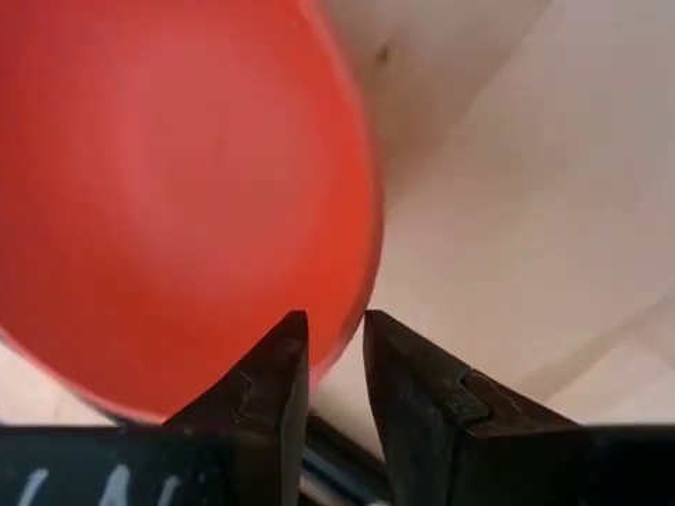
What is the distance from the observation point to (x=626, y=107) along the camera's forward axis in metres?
0.138

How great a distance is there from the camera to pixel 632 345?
0.165 m

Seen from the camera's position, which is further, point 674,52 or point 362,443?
point 362,443

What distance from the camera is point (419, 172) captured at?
158 millimetres

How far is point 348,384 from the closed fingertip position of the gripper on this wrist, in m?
0.100

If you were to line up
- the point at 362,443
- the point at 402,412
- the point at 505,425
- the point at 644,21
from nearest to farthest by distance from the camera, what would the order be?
the point at 505,425 → the point at 402,412 → the point at 644,21 → the point at 362,443

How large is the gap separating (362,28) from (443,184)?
5.7 cm

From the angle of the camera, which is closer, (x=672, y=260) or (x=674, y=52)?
(x=674, y=52)

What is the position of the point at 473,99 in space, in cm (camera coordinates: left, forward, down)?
(-4.2, 14.6, -4.8)

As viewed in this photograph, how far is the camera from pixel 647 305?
159 millimetres

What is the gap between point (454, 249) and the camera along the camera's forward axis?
16.6cm

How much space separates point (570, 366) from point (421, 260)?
6.7cm

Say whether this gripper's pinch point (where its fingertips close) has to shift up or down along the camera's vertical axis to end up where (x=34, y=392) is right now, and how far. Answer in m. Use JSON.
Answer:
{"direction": "down", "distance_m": 0.061}

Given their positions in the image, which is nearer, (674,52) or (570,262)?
(674,52)

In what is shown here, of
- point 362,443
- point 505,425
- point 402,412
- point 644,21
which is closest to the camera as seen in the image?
point 505,425

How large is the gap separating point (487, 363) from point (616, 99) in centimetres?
10.0

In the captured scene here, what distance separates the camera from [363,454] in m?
0.215

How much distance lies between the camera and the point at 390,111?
0.501 ft

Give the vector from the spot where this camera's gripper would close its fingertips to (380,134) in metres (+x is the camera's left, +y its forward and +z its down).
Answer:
(-0.013, 0.046, -0.060)

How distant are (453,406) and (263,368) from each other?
0.030 meters

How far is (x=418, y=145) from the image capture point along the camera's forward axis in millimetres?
155

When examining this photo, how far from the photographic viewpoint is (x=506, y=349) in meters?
0.177

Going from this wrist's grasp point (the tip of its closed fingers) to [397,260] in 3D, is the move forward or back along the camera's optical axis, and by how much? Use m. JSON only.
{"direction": "forward", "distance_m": 0.063}

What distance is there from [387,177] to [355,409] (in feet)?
0.353

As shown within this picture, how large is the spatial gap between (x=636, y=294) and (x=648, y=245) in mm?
18

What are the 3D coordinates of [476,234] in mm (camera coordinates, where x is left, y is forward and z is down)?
(-48, 162, -7)

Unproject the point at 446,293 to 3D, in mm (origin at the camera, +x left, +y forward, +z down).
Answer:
(-40, 174, 15)
